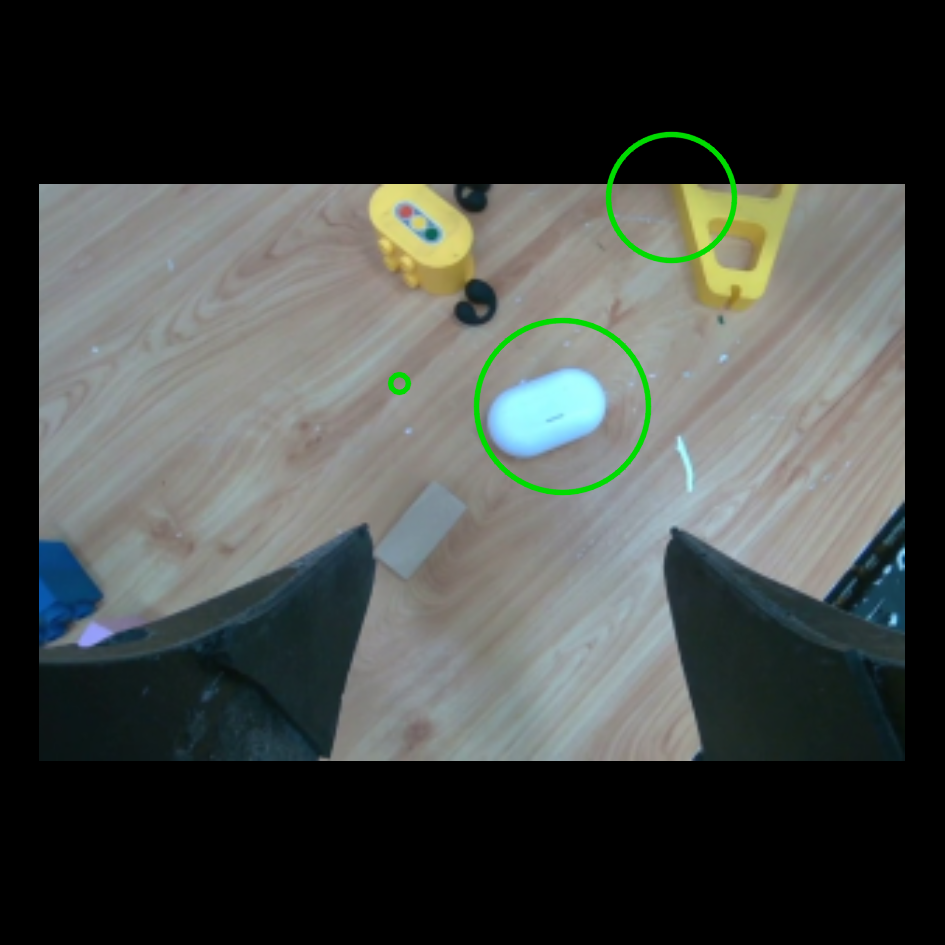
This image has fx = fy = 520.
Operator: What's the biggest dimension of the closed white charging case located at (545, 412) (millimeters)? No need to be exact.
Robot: about 67 millimeters
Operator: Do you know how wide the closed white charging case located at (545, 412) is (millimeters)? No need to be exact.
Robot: about 39 millimeters
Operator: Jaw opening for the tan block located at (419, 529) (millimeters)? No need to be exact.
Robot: about 24 millimeters
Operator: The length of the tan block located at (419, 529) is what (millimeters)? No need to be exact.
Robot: about 50 millimeters
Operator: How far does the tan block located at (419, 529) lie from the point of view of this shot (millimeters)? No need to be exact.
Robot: about 276 millimeters
